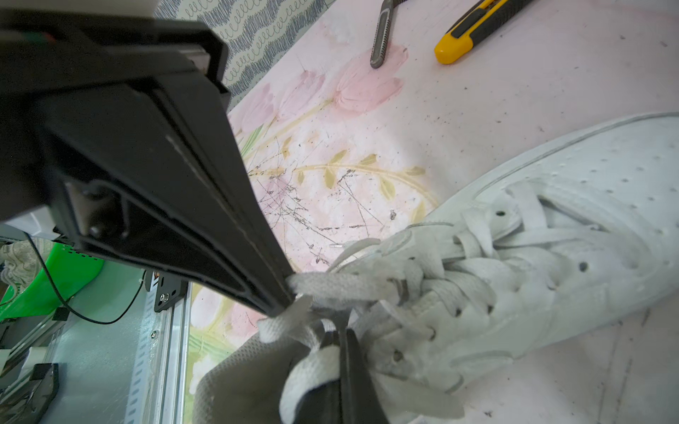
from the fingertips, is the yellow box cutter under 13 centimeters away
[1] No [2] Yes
1
